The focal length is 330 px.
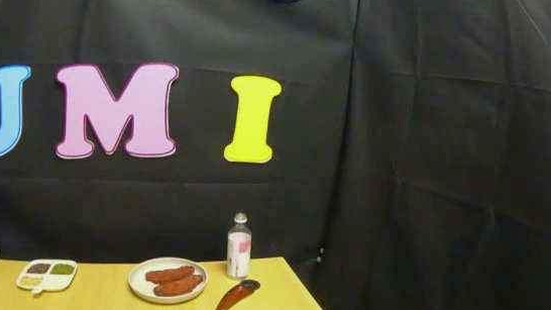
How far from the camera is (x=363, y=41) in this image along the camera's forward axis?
1.086 m

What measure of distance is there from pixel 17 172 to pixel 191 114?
567mm

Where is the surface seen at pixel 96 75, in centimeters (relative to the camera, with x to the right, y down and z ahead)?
(-50.0, -27.6, 80.5)

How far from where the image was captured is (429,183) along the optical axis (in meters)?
0.862

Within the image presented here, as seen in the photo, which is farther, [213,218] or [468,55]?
[213,218]

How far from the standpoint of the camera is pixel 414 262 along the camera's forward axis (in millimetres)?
861

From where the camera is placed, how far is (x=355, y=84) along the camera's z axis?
1.128 metres

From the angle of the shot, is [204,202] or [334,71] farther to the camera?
[334,71]

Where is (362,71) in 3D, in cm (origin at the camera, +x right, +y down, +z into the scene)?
(31.3, -34.0, 109.2)

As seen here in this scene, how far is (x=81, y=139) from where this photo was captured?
807 mm

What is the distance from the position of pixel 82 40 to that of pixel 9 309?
2.746ft

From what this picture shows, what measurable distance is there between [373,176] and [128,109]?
0.791 m

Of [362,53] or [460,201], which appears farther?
[362,53]

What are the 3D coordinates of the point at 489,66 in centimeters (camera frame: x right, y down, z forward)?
(59.1, -29.2, 71.5)

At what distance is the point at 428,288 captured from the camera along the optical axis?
80.2 cm

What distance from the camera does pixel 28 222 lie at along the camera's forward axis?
752mm

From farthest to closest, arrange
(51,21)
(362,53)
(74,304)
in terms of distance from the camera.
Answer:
(362,53) > (51,21) > (74,304)

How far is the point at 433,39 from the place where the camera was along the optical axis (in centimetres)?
86.6

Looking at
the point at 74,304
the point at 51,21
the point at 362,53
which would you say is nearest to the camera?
the point at 74,304

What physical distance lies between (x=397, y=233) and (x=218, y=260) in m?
0.586

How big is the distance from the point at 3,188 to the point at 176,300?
2.141 ft

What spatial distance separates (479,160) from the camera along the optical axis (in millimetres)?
737

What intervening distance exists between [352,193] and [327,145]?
0.204 metres
